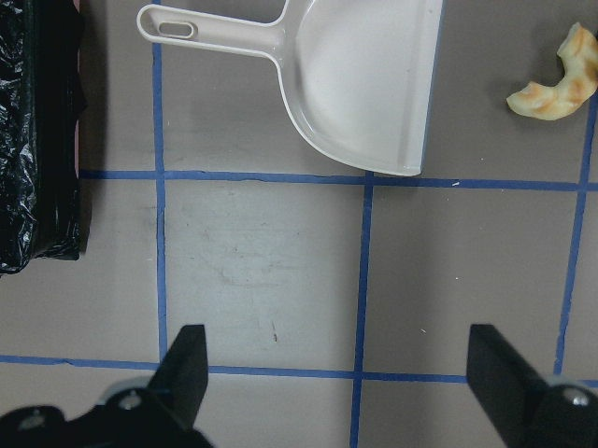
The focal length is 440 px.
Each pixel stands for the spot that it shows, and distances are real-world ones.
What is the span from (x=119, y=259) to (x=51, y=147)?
0.15 metres

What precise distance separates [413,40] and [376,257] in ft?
0.79

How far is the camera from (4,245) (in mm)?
403

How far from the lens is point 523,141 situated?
483 millimetres

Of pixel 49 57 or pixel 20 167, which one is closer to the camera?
pixel 20 167

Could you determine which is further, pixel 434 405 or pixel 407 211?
pixel 434 405

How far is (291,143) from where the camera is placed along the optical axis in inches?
19.26

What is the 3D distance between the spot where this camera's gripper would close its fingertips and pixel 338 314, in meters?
0.37

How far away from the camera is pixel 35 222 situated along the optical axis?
396 millimetres

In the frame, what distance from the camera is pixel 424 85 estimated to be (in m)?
0.47

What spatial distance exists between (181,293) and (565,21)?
52.3 centimetres

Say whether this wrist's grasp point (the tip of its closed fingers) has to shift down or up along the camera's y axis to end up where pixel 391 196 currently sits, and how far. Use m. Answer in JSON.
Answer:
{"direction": "up", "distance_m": 0.069}

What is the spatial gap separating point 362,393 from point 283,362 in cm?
10.4

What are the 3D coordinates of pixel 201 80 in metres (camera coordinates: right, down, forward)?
(-0.116, -0.157, 0.480)

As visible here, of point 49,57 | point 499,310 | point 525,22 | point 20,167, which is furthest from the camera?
point 499,310

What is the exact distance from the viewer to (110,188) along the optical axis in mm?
501

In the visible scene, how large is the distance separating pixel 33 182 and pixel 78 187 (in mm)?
104

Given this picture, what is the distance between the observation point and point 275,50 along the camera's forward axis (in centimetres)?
41.9

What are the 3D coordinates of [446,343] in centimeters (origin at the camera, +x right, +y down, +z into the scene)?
(16.7, 14.4, 52.1)

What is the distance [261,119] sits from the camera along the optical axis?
1.593 feet

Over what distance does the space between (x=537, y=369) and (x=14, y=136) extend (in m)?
0.65

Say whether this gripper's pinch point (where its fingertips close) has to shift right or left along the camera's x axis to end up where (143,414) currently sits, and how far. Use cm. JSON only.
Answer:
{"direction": "left", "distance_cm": 4.6}

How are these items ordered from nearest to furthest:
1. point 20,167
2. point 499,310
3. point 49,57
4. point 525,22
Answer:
point 20,167, point 49,57, point 525,22, point 499,310

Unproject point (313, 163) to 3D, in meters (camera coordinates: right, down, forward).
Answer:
(0.008, -0.067, 0.492)

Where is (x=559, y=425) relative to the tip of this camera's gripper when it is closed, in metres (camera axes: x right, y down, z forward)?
(0.038, 0.001, -0.074)

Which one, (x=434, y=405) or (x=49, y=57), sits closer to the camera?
(x=49, y=57)

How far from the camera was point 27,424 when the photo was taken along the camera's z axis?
0.286 ft
